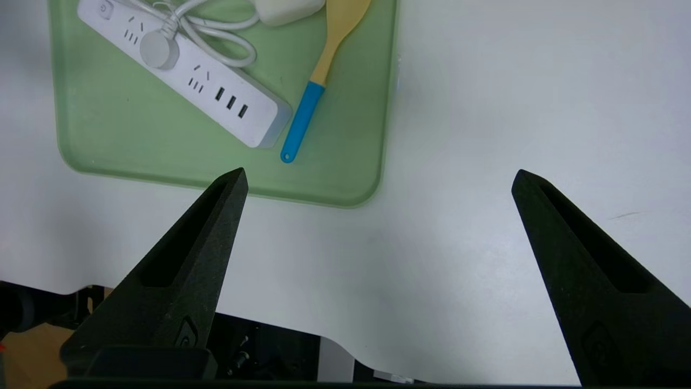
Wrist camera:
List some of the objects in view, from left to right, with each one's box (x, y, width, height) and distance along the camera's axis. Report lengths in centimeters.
green tray: [49, 0, 348, 207]; 39.1 cm
white power strip: [78, 0, 214, 147]; 31.7 cm
wooden spatula: [281, 0, 90, 163]; 30.6 cm

